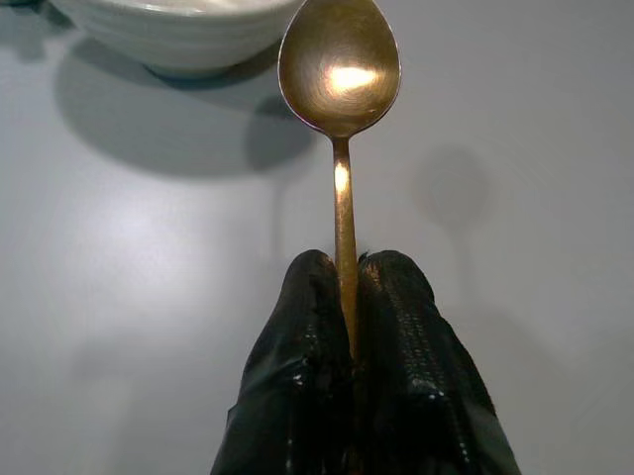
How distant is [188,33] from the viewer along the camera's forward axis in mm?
169

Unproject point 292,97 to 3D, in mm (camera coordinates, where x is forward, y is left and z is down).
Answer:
(128, 8, -44)

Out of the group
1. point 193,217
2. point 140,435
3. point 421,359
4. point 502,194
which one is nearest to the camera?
point 421,359

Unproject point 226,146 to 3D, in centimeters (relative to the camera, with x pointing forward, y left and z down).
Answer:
(20.0, 4.6, -4.4)

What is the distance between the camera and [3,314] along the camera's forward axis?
138 millimetres

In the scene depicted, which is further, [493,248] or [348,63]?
[493,248]

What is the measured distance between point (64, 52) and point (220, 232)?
0.14 metres

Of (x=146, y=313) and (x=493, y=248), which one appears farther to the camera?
(x=493, y=248)

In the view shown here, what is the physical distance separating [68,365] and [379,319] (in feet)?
0.38

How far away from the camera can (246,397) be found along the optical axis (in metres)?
0.06

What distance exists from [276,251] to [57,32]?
0.609 ft

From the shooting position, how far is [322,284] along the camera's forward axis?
0.264 ft

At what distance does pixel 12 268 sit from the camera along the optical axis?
14.7 cm

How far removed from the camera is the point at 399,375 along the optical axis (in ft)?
0.20

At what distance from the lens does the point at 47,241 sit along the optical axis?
15.5 cm

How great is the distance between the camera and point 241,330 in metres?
0.15

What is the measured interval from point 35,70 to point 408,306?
0.23 metres

